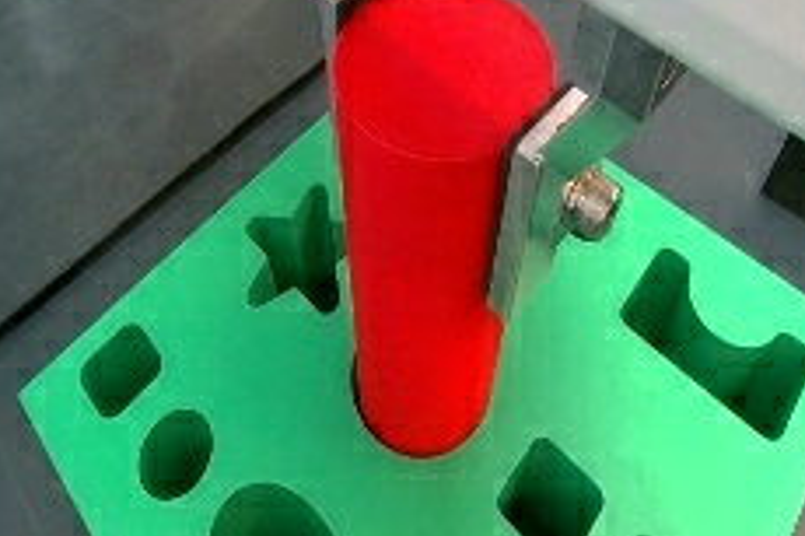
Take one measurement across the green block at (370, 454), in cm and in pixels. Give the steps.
Actual size ≈ 27.3 cm
Opposite edges: (27, 404), (796, 518)
Apparent size = √((796 − 27)² + (518 − 404)²) = 777 px
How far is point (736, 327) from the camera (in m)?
0.207
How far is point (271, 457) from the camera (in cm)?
19.4
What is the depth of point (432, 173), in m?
0.113
